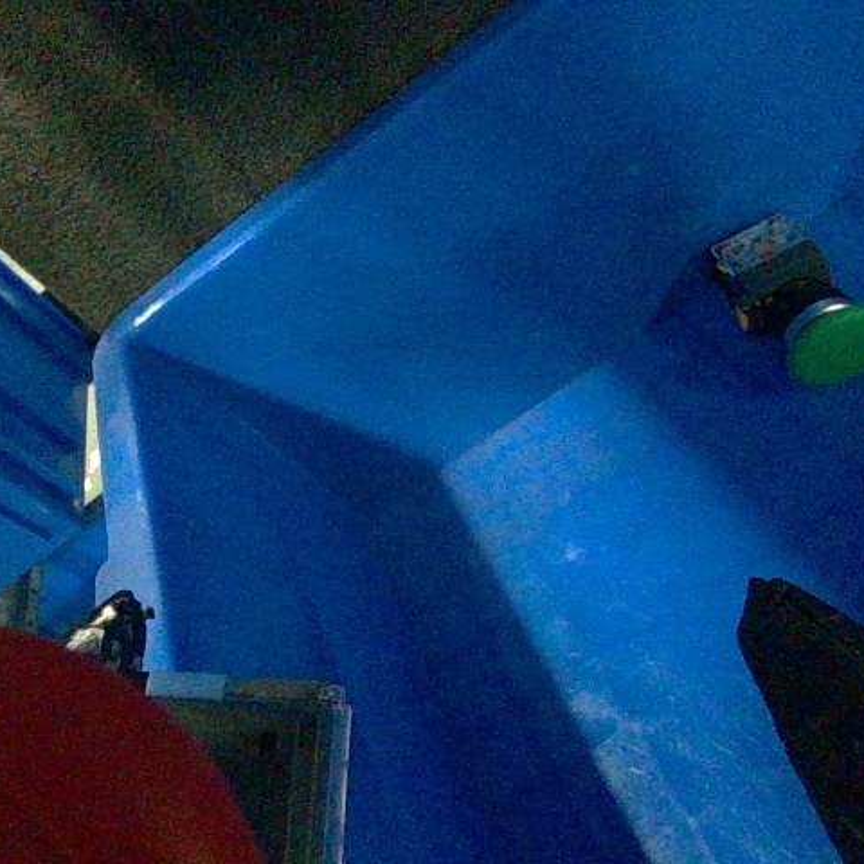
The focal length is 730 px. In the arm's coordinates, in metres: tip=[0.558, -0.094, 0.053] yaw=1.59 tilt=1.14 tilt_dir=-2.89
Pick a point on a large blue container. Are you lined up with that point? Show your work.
Large blue container: pixel (454, 449)
Where the gripper would land, going straight down: (673, 766)
Offset right in the image: about -0.072 m
Offset up in the image: about 0.151 m
Image right, in the arm's axes = (cos(yaw), sin(yaw)) = (cos(1.59), sin(1.59)) = (-0.019, 1.000)
Image up, in the arm's axes = (-sin(yaw), cos(yaw)) = (-1.000, -0.019)
Move = offset right * image right + offset up * image up = -0.072 * (-0.019, 1.000) + 0.151 * (-1.000, -0.019) = (-0.150, -0.075) m
New position = tip + move = (0.558, -0.094) + (-0.150, -0.075) = (0.408, -0.169) m
Distance to move = sqrt((-0.150)^2 + (-0.075)^2) = 0.168 m
Lined up (within 0.02 m)? 0.168 >= 0.02, so no
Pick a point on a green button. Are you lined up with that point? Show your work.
Green button: pixel (846, 341)
Where the gripper would land, going straight down: (673, 766)
Offset right in the image: about 0.096 m
Offset up in the image: about 0.137 m
Image right, in the arm's axes = (cos(yaw), sin(yaw)) = (cos(1.59), sin(1.59)) = (-0.019, 1.000)
Image up, in the arm's axes = (-sin(yaw), cos(yaw)) = (-1.000, -0.019)
Move = offset right * image right + offset up * image up = 0.096 * (-0.019, 1.000) + 0.137 * (-1.000, -0.019) = (-0.139, 0.093) m
New position = tip + move = (0.558, -0.094) + (-0.139, 0.093) = (0.419, -0.001) m
Distance to move = sqrt((-0.139)^2 + 0.093^2) = 0.167 m
Lined up (within 0.02 m)? 0.167 >= 0.02, so no
